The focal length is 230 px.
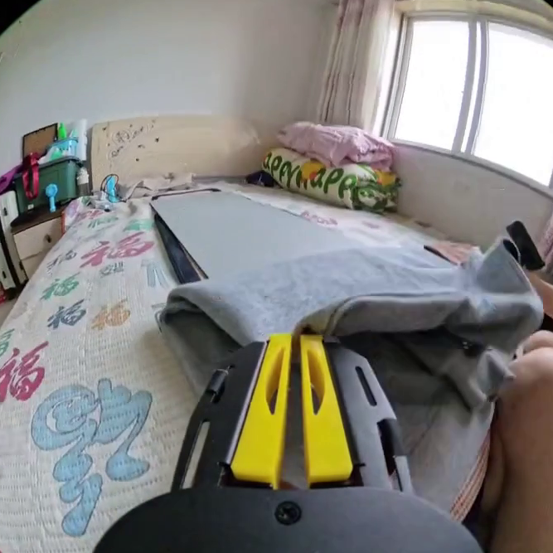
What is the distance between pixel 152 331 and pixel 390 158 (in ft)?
7.633

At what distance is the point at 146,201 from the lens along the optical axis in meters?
1.557

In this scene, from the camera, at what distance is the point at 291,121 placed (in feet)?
8.702

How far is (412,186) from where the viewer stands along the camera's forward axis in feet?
6.299

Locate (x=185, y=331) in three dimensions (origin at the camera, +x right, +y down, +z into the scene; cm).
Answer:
(-14.9, 8.3, 35.5)

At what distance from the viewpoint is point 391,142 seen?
1.963m

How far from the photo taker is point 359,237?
100.4 centimetres

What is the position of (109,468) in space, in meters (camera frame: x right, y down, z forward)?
(-0.203, 0.202, 0.165)

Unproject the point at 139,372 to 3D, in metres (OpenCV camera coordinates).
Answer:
(-0.210, 0.133, 0.298)

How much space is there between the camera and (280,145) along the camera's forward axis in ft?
8.928

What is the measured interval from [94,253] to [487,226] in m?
2.447

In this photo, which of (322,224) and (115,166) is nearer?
(322,224)

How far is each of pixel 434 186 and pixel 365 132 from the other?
2.531 feet

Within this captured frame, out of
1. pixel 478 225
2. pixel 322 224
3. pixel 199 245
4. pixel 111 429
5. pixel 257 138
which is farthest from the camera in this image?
pixel 257 138

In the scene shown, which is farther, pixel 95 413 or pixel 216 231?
pixel 216 231

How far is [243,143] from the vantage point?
8.393 feet

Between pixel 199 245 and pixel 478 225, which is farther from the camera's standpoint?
pixel 478 225

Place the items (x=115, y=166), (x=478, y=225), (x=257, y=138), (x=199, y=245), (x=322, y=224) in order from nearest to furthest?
(x=199, y=245) < (x=322, y=224) < (x=478, y=225) < (x=115, y=166) < (x=257, y=138)

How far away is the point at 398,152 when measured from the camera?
1.924 metres

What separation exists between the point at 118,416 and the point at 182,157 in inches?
104.86

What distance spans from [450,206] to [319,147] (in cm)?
122.1

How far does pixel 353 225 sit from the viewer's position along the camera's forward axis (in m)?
1.236

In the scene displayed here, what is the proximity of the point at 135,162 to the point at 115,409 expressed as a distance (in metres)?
2.571
